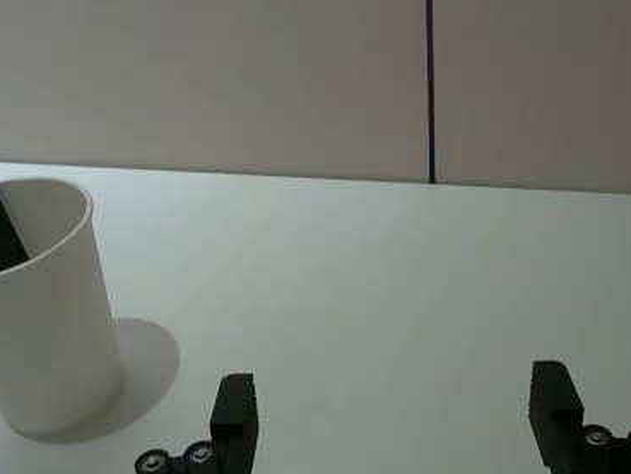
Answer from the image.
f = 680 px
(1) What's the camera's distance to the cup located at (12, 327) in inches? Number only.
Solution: 12.4
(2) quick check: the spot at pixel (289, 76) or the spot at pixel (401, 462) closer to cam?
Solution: spot at pixel (401, 462)
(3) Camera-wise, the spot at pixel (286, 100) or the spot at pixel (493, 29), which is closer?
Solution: spot at pixel (493, 29)
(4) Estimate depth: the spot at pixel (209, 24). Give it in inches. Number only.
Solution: 19.7
